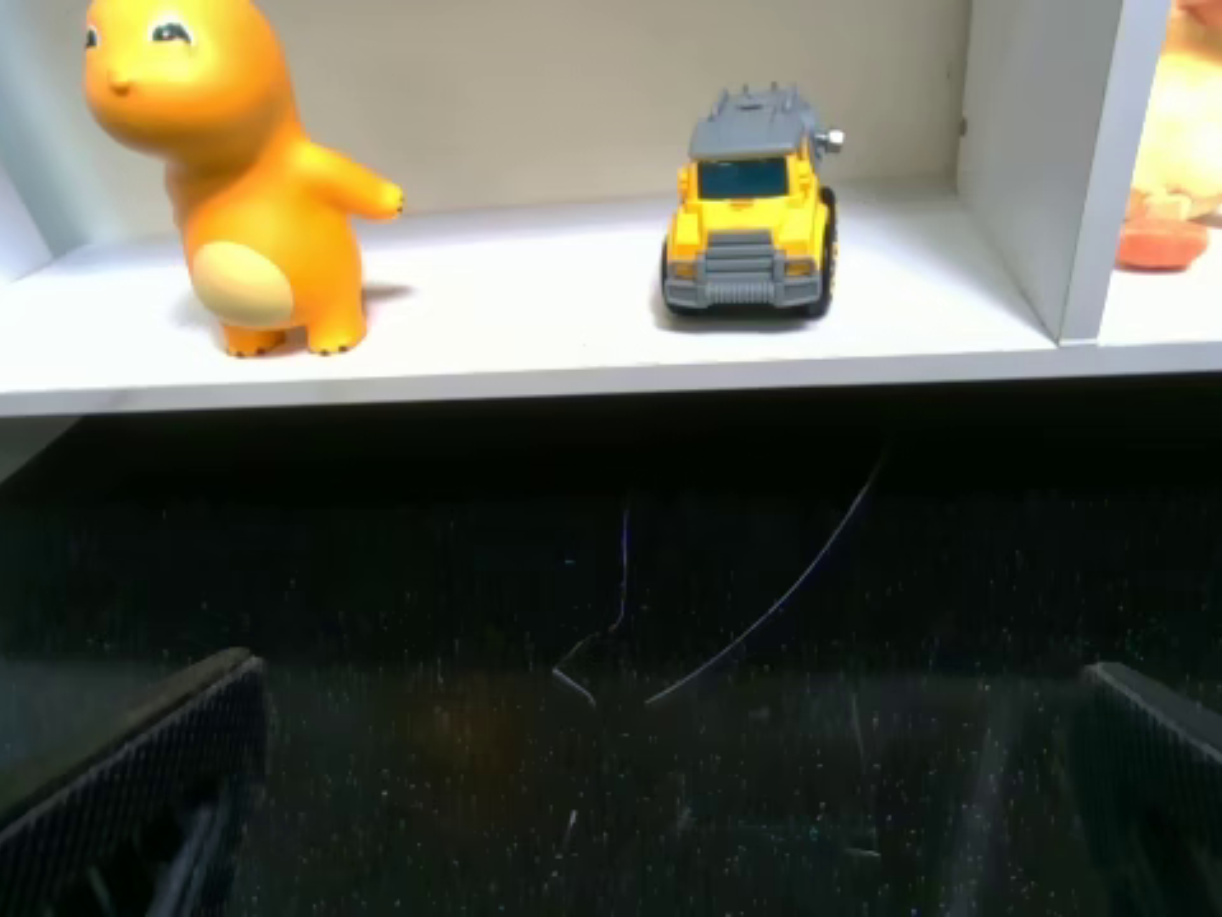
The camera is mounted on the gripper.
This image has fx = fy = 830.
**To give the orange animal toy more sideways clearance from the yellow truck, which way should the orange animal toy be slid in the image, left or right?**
left

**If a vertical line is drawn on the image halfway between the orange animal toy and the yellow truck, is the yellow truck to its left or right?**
right

